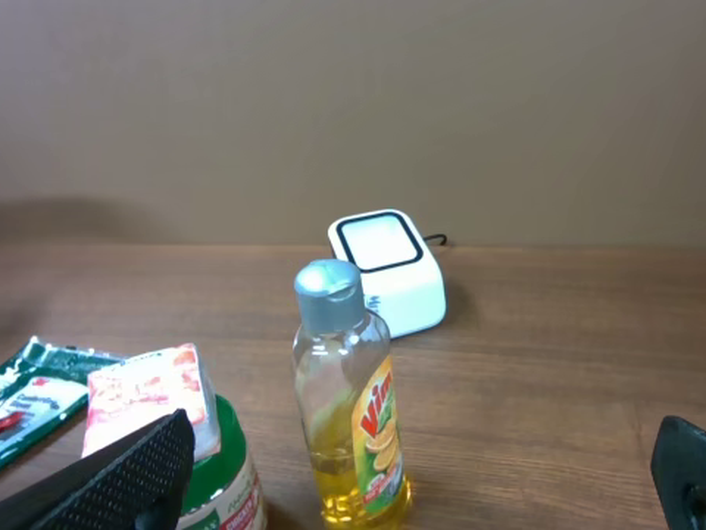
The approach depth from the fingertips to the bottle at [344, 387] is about 11.1 centimetres.
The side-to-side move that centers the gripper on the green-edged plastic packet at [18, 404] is 33.2 centimetres left.
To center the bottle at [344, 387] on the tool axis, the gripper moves 3.8 centimetres left and 7.8 centimetres down.
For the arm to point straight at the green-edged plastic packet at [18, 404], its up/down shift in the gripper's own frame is 19.2 centimetres down.
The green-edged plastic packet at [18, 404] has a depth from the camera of 38.5 centimetres.
